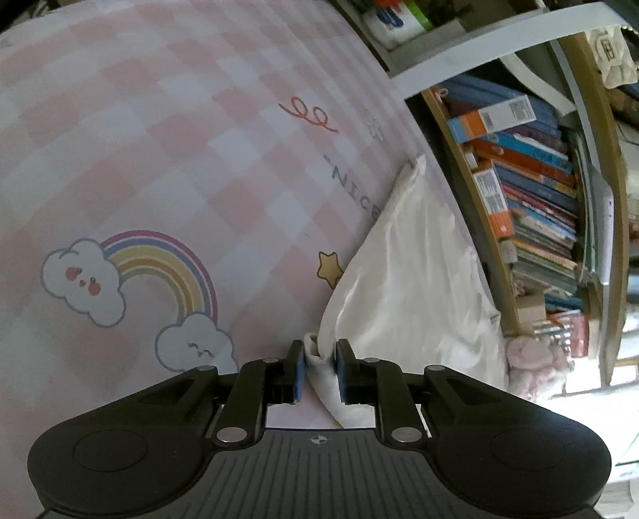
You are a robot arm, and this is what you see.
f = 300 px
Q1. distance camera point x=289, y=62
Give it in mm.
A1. Approximately 209 millimetres.

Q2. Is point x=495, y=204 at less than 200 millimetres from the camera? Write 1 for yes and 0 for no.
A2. 0

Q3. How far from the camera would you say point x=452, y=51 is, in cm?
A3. Approximately 30.1 centimetres.

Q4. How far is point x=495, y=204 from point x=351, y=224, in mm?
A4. Approximately 384 millimetres.

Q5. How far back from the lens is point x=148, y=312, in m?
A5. Approximately 0.111 metres.

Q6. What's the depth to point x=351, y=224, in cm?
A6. Approximately 22.4 centimetres.

